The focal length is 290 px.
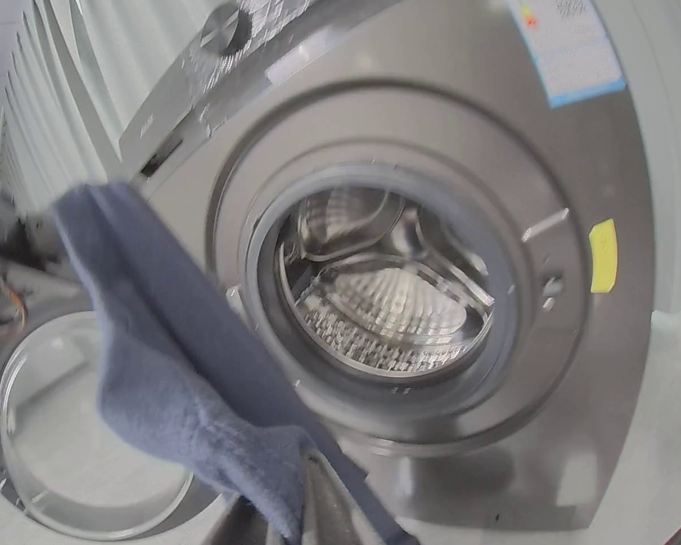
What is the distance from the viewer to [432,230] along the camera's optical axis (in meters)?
0.543

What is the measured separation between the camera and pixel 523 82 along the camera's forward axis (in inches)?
7.22

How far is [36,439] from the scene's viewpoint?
213 millimetres

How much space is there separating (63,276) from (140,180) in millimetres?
194

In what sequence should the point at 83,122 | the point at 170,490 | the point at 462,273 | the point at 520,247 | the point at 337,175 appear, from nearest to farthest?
the point at 520,247 < the point at 337,175 < the point at 170,490 < the point at 462,273 < the point at 83,122

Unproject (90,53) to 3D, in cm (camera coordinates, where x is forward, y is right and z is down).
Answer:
(90.8, -115.7, -112.8)

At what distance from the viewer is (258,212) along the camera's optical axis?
33.2cm

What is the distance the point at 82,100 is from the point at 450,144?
169.4 cm

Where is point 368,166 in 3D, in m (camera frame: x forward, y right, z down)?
(0.263, 0.027, -0.096)

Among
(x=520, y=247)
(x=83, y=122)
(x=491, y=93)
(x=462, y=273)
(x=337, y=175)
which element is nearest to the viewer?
(x=491, y=93)

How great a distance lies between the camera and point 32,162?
1.402 meters

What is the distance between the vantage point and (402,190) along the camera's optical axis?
0.259m

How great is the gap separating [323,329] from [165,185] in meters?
0.452

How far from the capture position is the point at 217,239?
382mm

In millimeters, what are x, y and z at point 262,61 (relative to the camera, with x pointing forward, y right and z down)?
(243, -67, -207)

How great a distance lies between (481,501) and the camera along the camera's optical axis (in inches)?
14.01

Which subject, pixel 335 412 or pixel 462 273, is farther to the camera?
pixel 462 273

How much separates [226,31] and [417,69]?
184 mm

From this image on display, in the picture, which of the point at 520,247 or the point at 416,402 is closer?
the point at 520,247

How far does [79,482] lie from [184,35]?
1301 mm

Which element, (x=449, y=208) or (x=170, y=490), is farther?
(x=170, y=490)

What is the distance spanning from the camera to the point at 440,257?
0.558 m

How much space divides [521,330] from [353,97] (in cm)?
26.3
